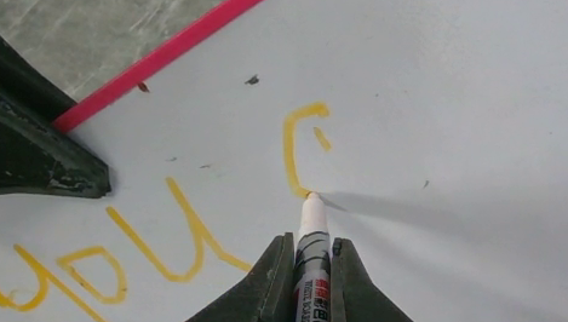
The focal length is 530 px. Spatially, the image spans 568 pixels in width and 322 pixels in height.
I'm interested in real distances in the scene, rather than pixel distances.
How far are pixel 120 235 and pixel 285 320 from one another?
0.13 meters

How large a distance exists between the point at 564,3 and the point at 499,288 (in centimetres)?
11.0

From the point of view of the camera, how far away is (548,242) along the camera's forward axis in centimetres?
18.6

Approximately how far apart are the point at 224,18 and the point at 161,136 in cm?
4.7

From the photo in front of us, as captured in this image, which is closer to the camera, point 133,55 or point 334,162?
point 334,162

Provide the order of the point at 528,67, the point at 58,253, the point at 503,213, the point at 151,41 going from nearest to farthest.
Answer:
the point at 528,67
the point at 503,213
the point at 58,253
the point at 151,41

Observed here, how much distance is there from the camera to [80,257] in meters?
0.22

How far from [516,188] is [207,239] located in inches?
4.58

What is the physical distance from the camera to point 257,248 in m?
0.21

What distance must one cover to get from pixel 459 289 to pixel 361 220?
5.0 centimetres

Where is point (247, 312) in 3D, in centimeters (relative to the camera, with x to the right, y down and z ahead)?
(-0.6, 2.6, 9.0)

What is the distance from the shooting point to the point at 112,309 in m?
0.23

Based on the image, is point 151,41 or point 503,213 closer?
point 503,213

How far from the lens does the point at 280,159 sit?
0.19m

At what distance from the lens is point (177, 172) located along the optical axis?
0.19m

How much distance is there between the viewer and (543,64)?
15.5cm

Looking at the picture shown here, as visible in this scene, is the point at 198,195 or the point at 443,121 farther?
the point at 198,195

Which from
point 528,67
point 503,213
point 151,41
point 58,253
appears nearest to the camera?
point 528,67

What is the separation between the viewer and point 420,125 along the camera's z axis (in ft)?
0.56

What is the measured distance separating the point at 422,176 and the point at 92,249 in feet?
0.44

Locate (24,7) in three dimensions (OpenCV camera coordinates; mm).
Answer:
(-241, -143, 522)

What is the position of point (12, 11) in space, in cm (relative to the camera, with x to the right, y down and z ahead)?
(-25.6, -14.2, 53.0)

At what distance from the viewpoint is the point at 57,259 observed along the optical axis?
0.22 m
